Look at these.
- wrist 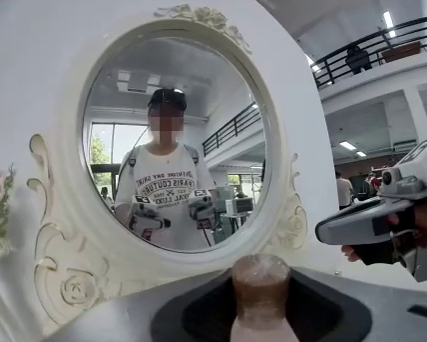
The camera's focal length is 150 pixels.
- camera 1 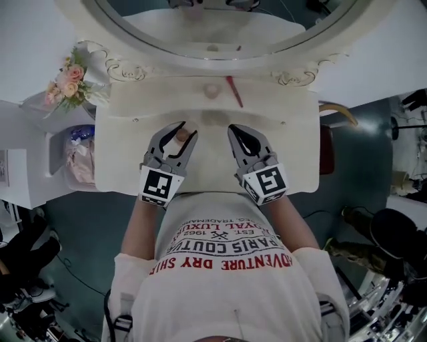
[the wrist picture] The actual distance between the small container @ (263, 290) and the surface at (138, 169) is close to 0.280m.
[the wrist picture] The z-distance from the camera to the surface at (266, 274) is 0.073m.
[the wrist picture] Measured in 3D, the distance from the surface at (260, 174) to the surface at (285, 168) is 0.074m.
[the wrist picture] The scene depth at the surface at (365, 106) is 1.754m.
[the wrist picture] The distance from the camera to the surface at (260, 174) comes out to 0.426m.
